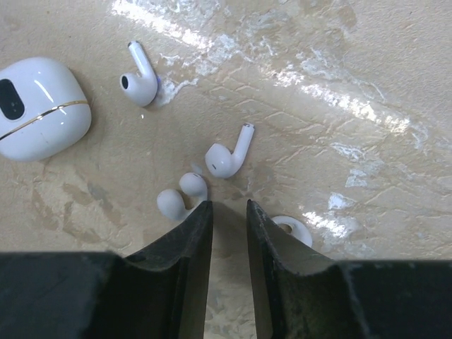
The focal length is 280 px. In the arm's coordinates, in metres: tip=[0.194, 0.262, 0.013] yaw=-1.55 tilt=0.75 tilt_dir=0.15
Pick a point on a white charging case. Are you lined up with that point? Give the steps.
White charging case: pixel (44, 107)
Going straight down, the gripper lands at: (229, 205)
Gap right in the image ~ -0.085 m
Gap up in the image ~ 0.051 m
Image right, in the arm's axes = (cos(yaw), sin(yaw)) = (cos(-1.55), sin(-1.55)) = (0.021, -1.000)
Image up, in the arm's axes = (-sin(yaw), cos(yaw)) = (1.000, 0.021)
Move = gap right * image right + gap up * image up = -0.085 * (0.021, -1.000) + 0.051 * (1.000, 0.021) = (0.049, 0.086) m
Goal = tip + move = (0.194, 0.262) + (0.049, 0.086) = (0.243, 0.348) m
Length of the move = sqrt(0.049**2 + 0.086**2) = 0.099 m
Lined up (within 0.02 m)? 0.099 >= 0.02, so no
